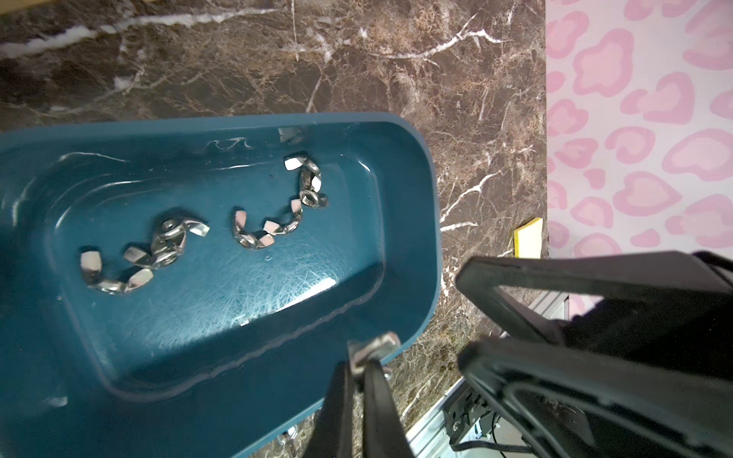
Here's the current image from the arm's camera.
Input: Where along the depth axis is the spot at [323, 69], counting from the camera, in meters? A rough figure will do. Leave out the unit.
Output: 0.21
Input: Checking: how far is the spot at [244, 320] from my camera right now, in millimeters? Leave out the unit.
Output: 192
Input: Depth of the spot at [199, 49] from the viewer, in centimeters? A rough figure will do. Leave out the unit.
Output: 16
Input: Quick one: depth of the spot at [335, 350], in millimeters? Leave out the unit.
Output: 205
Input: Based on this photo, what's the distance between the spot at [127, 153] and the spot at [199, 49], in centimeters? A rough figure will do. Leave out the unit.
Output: 8
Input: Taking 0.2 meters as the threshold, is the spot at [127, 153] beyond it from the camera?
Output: nope
